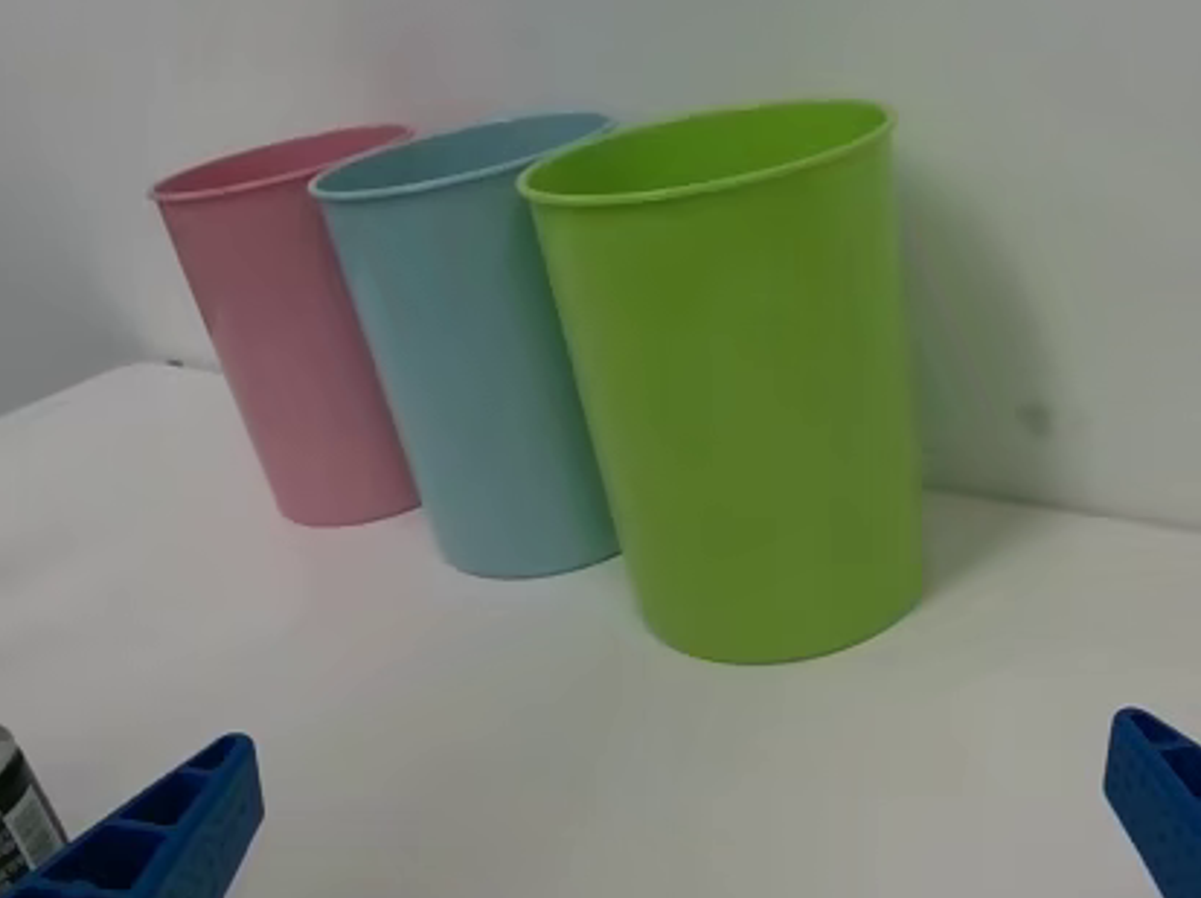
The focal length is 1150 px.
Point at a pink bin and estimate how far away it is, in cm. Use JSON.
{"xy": [266, 271], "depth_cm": 65.7}
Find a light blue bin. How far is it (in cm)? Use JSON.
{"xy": [443, 271], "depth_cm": 55.3}
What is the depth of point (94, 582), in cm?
72.8
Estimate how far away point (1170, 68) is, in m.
0.47
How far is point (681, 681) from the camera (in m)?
0.52
